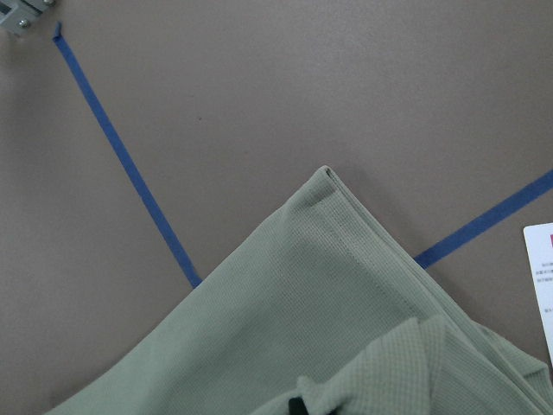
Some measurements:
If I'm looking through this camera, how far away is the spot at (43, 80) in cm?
36.9 centimeters
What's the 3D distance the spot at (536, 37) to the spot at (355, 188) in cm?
15.3 centimeters
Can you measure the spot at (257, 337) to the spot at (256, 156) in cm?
13.2 centimeters
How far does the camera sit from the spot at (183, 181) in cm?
32.1 centimeters
